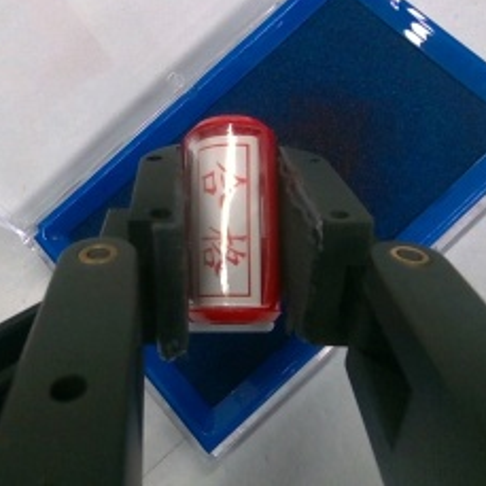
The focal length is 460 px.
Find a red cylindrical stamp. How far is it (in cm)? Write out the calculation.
Pixel: (230, 151)
Endpoints: (229, 115), (233, 323)
Apparent size = √((233 - 229)² + (323 - 115)²) = 208 px
Physical size ≈ 4.7 cm
Distance from the camera = focal length · physical size / apparent size = 460 · 4.7 / 208 = 10.4 cm
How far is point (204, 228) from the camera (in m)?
0.10
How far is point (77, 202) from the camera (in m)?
0.14
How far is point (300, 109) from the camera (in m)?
0.14
